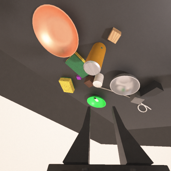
Forward gap along the gripper's axis between gripper tips and the bowl seen at x=55, y=30?
[A] 30.8 centimetres
[B] 64.0 centimetres
[C] 133.1 centimetres
[A]
Are my finger tips less than 10 centimetres off from the block seen at x=114, y=35?
[A] No
[B] Yes
[A]
The cube seen at x=78, y=77, left of the hand or right of it?
[A] right
[B] left
[B]
Check whether the can seen at x=95, y=59 sits less than 8.7 centimetres away from the jaw tips.
[A] Yes
[B] No
[B]
How should I move, left or right, to get my gripper in line with the bowl seen at x=55, y=30?
[A] left
[B] right
[A]
